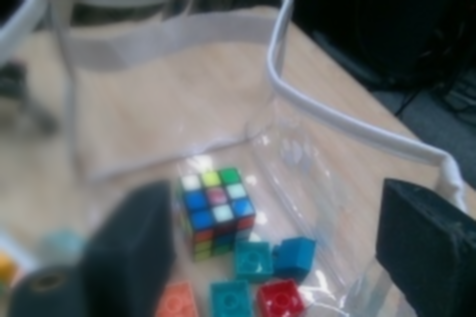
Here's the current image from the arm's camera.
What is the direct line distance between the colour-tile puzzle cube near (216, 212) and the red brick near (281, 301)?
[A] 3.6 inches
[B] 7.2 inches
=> [A] 3.6 inches
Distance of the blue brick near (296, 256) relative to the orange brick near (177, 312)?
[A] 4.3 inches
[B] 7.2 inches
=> [A] 4.3 inches
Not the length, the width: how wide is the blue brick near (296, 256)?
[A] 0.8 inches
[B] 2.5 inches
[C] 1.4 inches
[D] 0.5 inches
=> [C] 1.4 inches
